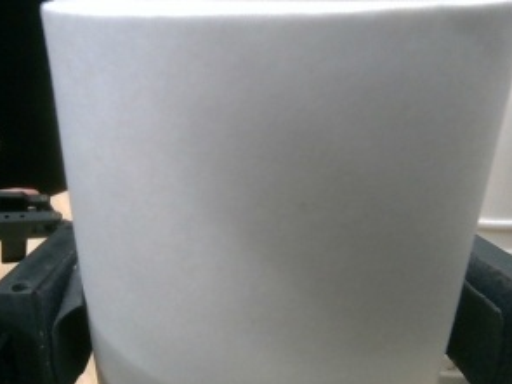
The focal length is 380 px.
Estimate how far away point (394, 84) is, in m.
0.040
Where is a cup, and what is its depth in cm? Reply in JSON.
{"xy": [288, 131], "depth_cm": 4.2}
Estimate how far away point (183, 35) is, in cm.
3.9
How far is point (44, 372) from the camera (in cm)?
6.7
